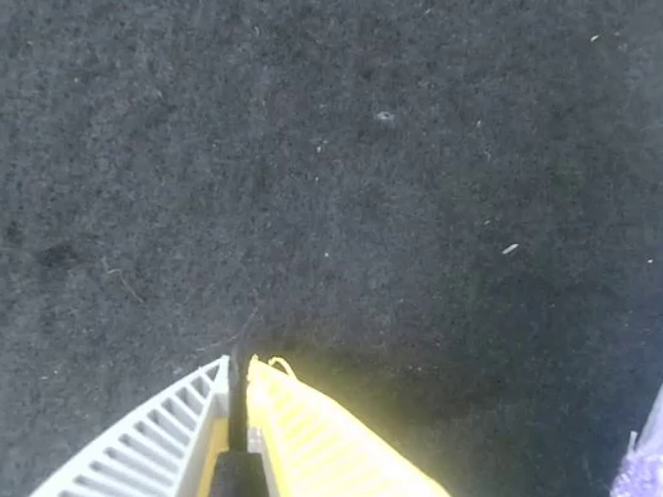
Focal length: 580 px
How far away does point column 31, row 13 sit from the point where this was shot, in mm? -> It's roughly 91 millimetres from the lens.
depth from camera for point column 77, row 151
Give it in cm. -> Approximately 9.1 centimetres.
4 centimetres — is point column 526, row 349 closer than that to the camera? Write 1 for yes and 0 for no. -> 0
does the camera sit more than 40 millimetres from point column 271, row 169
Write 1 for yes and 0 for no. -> 1
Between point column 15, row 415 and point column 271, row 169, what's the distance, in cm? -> That's roughly 5.6 centimetres.
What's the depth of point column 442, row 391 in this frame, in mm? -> About 96 millimetres from the camera.
